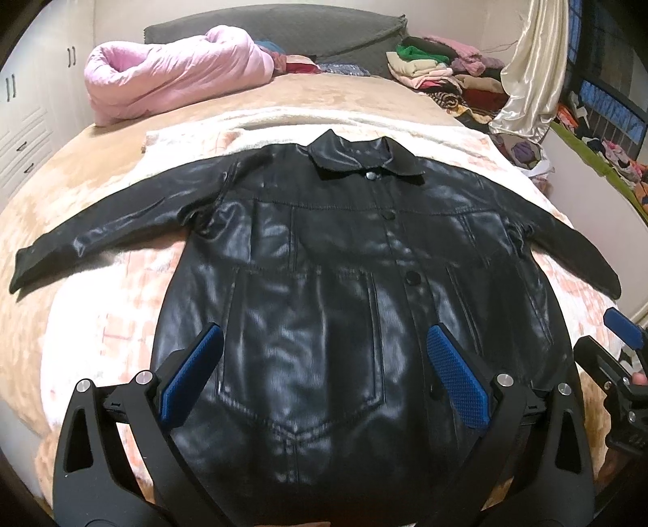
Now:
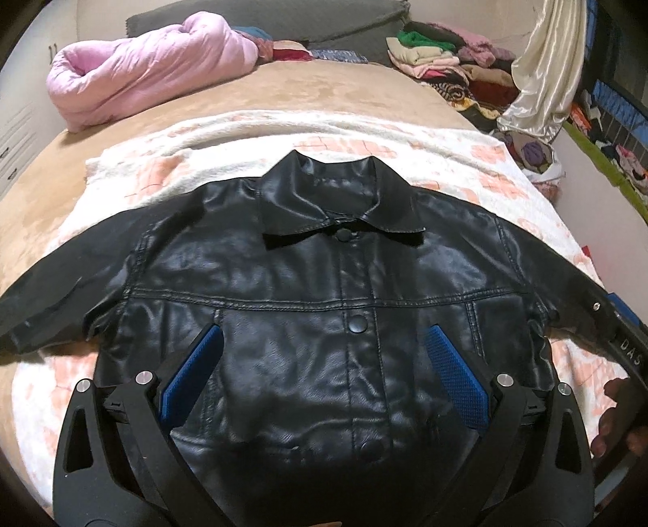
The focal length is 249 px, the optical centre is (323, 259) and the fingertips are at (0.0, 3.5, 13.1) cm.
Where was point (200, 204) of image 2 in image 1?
[269, 154]
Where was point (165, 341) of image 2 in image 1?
[255, 225]
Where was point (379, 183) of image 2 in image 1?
[391, 150]
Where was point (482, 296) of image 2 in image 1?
[468, 211]
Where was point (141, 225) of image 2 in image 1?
[225, 163]
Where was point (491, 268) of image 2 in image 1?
[475, 200]
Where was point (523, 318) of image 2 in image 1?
[502, 227]
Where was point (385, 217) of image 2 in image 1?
[397, 167]
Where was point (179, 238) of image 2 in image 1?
[257, 171]
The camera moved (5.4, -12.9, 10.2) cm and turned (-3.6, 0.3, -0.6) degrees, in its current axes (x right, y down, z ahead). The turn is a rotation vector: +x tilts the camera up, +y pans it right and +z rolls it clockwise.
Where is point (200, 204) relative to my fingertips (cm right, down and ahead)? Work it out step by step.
In image 1: (269, 154)
Lens distortion: too large to triangulate
Depth by eye ≈ 25.2 cm
Right of the camera ≈ -14.0 cm
Down from the camera ≈ -6.2 cm
From the fingertips = (right, down, depth) - fingertips = (-14.0, -6.2, 25.2) - (0.0, 3.5, 13.1) = (-14.0, -9.7, 12.1) cm
Would the fingertips close on that exact spot? no
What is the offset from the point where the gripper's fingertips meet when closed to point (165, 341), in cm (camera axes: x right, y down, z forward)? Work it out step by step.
In image 1: (255, 225)
Lens distortion: too large to triangulate
Depth by eye ≈ 17.1 cm
Right of the camera ≈ -13.4 cm
Down from the camera ≈ 6.9 cm
From the fingertips = (right, down, depth) - fingertips = (-13.4, 6.9, 17.1) - (0.0, 3.5, 13.1) = (-13.4, 3.4, 4.0) cm
Would the fingertips close on that exact spot? no
